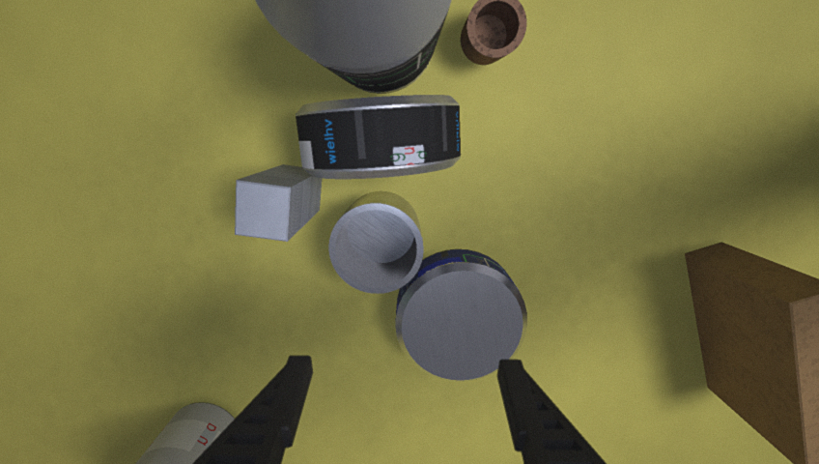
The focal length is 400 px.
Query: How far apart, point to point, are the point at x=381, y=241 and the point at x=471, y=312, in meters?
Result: About 0.075 m.
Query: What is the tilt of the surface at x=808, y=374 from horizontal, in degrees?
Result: About 0°.
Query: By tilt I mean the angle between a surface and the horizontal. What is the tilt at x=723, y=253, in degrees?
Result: About 90°.
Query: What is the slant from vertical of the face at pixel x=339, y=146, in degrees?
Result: About 70°.
